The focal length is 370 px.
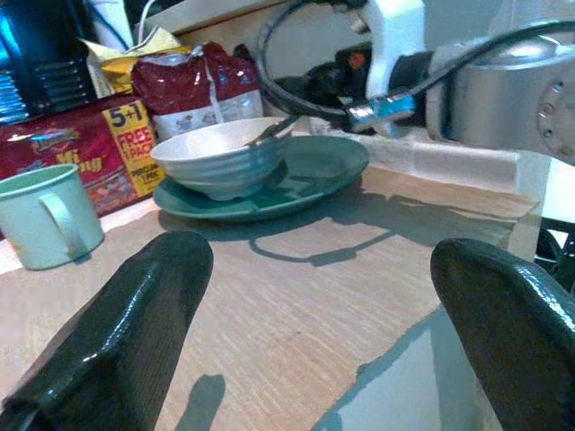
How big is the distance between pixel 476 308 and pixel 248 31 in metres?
0.539

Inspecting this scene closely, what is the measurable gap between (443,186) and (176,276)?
0.332m

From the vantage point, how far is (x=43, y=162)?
393 millimetres

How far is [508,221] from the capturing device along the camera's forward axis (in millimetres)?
285

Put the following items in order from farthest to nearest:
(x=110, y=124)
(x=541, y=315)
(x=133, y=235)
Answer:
1. (x=110, y=124)
2. (x=133, y=235)
3. (x=541, y=315)

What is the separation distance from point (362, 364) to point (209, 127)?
0.371 metres

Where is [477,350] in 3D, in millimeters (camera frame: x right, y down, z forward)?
(42, 30, 81)

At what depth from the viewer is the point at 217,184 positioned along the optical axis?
35.8 cm

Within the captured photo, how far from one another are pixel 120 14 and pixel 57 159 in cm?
34.5

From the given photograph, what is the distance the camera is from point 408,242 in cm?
27.7

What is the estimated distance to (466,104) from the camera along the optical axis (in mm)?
198

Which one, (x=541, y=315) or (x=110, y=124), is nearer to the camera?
(x=541, y=315)

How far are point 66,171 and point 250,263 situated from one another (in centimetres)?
22.7

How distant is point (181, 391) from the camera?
0.187 metres

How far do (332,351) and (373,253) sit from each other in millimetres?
98

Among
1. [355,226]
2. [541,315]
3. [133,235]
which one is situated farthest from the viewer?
[133,235]

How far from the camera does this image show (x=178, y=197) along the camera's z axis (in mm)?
384

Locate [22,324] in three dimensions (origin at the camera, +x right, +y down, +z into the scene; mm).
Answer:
(-194, 78, 264)

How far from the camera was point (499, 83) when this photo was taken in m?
0.182

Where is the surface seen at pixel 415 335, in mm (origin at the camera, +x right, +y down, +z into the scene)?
(71, 67, 205)

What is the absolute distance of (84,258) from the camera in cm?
34.6

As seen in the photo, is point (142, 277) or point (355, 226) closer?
point (142, 277)

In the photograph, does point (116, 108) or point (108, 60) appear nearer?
point (116, 108)
